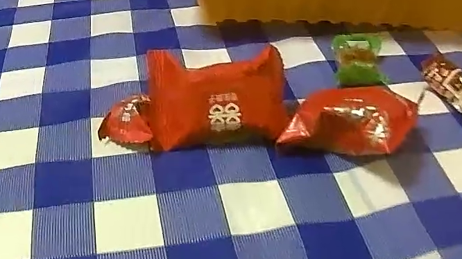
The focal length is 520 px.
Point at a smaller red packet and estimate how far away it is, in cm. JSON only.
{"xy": [349, 119], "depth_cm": 22.2}
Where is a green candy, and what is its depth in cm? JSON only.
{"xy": [356, 61], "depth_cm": 27.0}
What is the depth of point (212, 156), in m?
0.240
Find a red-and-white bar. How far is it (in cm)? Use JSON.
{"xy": [460, 87], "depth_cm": 26.0}
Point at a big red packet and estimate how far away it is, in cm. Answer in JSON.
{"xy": [214, 102], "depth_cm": 22.9}
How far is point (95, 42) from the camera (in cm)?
30.5
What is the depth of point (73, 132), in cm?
24.9
